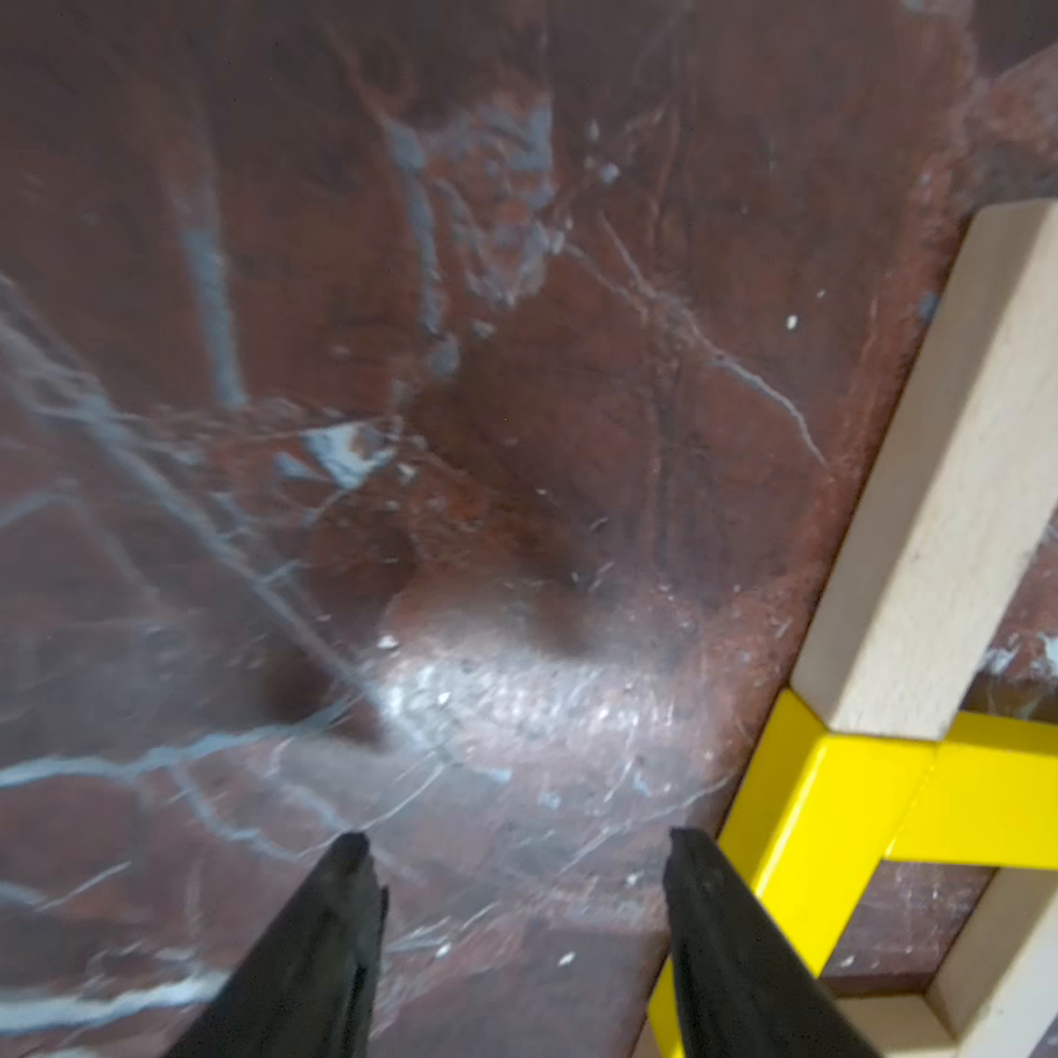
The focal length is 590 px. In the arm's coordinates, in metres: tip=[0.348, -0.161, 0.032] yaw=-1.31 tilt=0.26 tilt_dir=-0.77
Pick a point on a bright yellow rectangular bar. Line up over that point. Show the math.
Bright yellow rectangular bar: at (829, 787)
Spot straight below the gripper: (496, 753)
Error right in the picture ≈ 0.065 m
Error up in the picture ≈ -0.006 m
Picture right, in the arm's axes = (cos(yaw), sin(yaw)) = (cos(-1.31), sin(-1.31)) = (0.258, -0.966)
Picture up, in the arm's axes = (-sin(yaw), cos(yaw)) = (0.966, 0.258)
Move = error right × picture right + error up × picture up = 0.065 × (0.258, -0.966) + (-0.006) × (0.966, 0.258) = (0.011, -0.064) m
New position = tip + move = (0.348, -0.161) + (0.011, -0.064) = (0.359, -0.225) m
Distance to move = √(0.011² + (-0.064)²) = 0.065 m
Lined up before the move (within 0.02 m)? 0.065 ≥ 0.02, so no
